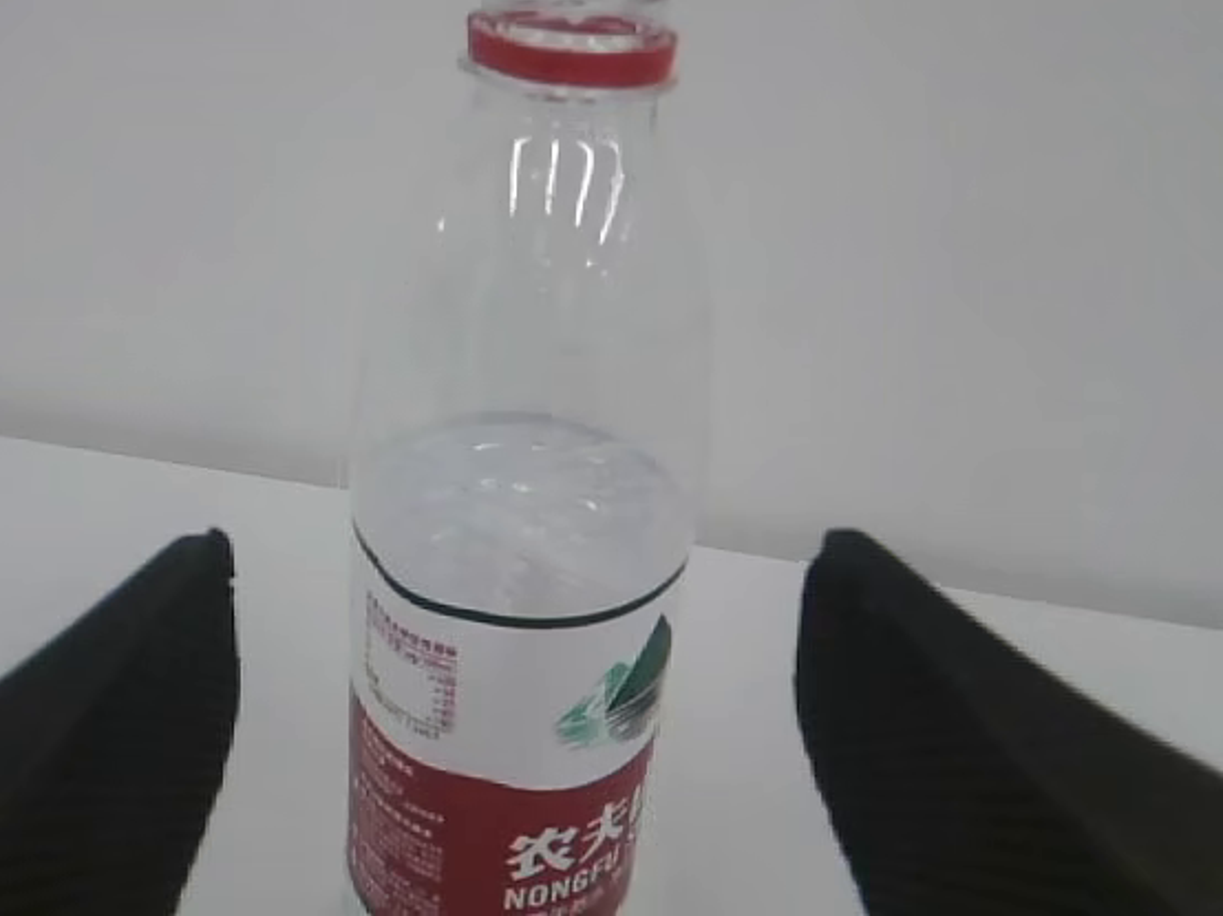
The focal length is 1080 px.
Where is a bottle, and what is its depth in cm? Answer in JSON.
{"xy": [528, 451], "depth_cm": 17.6}
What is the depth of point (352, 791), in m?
0.22
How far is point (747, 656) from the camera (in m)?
0.35
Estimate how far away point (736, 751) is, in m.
0.31
